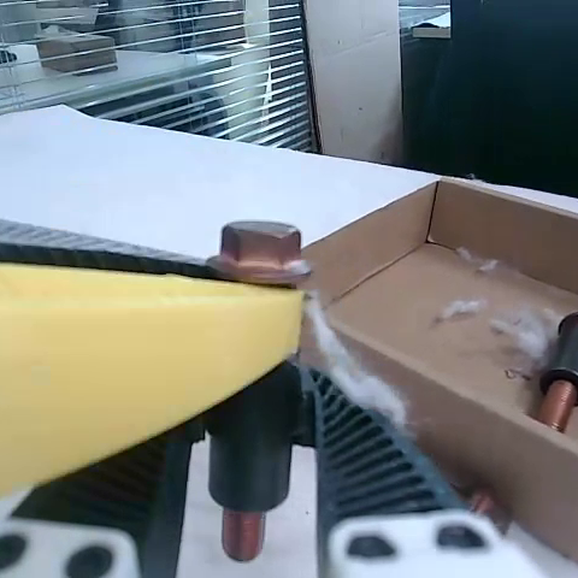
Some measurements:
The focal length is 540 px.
Relative to the camera, the black sleeve sits at a depth of 5 inches.
Comparing the copper bolt and the cardboard box, the smaller distance from the camera belongs to the copper bolt.
